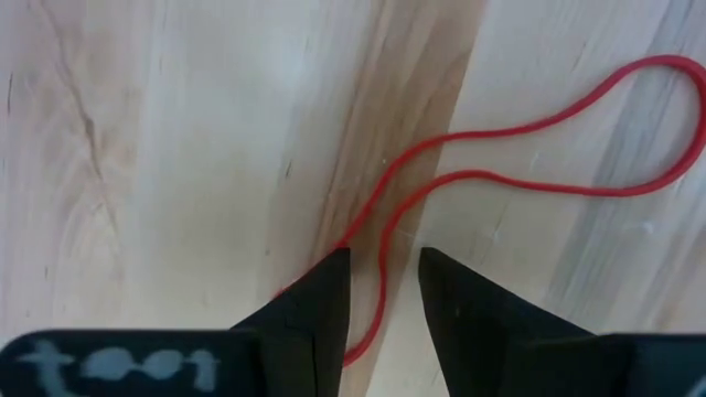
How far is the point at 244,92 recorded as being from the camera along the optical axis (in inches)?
3.78

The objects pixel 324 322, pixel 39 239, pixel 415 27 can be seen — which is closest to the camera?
pixel 324 322

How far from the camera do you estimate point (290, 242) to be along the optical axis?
0.11 meters

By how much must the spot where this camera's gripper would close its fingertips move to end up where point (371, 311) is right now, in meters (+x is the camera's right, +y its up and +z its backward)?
(-0.005, -0.015, -0.001)

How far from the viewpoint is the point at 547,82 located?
0.300ft

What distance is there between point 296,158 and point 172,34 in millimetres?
45

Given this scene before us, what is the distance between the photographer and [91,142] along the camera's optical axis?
0.334 feet

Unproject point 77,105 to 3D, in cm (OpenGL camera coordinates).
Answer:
(-7.8, 2.7, -9.9)

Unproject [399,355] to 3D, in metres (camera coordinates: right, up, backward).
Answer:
(0.014, -0.049, -0.114)

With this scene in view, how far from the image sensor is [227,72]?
95 millimetres

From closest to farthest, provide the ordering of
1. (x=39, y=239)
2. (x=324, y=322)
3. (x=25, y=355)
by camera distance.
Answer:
1. (x=25, y=355)
2. (x=324, y=322)
3. (x=39, y=239)

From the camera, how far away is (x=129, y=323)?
0.12 meters

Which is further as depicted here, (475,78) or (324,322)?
(475,78)

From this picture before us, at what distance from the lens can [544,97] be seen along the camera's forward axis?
92 millimetres

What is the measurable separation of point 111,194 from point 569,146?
131 mm

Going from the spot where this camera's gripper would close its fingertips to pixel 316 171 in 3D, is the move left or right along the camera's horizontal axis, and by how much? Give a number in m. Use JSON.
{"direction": "left", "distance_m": 0.021}

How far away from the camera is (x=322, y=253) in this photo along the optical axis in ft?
0.35

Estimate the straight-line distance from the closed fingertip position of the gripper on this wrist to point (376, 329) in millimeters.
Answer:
21

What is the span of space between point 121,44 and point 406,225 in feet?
0.30

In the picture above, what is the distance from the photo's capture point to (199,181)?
10.3 centimetres

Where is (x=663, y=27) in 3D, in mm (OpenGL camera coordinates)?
(76, 43, -87)

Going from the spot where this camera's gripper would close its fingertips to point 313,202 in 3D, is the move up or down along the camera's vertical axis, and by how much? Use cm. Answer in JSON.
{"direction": "up", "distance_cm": 1.9}

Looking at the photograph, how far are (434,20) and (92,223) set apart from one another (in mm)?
114

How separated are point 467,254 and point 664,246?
0.182 feet

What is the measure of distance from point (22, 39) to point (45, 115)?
20mm

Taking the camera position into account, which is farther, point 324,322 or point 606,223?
point 606,223
